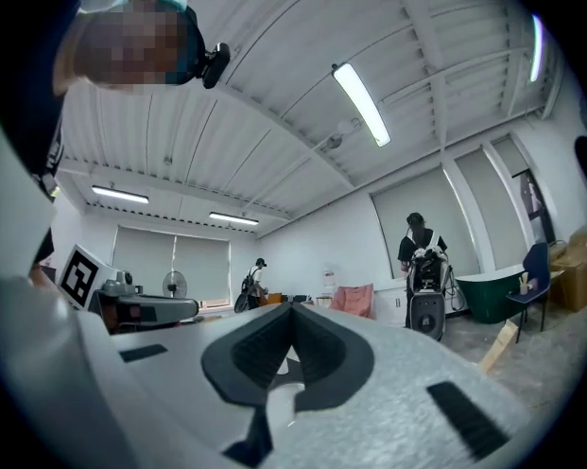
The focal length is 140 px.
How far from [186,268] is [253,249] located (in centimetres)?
239.3

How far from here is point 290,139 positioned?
1.574 metres

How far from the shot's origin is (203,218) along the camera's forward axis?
378.1cm

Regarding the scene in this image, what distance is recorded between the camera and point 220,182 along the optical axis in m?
2.411

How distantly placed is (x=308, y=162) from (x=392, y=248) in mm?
2203

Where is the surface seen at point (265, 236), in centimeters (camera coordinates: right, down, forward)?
(-102.7, 8.6, 509.2)

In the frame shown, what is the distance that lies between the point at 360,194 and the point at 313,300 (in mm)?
2692

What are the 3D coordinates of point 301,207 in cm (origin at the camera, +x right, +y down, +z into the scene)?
(20.8, -73.8, 385.0)

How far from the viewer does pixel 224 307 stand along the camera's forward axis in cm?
396.6

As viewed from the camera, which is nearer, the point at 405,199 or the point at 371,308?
the point at 371,308

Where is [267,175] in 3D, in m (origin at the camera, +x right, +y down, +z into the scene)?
(-0.464, -1.081, 2.468)

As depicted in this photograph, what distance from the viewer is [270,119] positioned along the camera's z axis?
4.246ft

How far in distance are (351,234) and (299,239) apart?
4.818 feet

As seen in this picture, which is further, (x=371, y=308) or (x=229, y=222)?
(x=229, y=222)

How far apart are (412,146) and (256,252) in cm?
541.3

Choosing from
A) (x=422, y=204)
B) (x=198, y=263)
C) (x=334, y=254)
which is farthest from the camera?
(x=198, y=263)

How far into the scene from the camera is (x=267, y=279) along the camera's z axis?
15.048 feet

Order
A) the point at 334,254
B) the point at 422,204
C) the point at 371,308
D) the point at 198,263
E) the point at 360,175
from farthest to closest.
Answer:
1. the point at 198,263
2. the point at 334,254
3. the point at 360,175
4. the point at 422,204
5. the point at 371,308

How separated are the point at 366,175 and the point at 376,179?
0.229m

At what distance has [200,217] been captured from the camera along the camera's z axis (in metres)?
3.693

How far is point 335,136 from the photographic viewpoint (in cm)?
144.2

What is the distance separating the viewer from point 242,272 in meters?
4.741
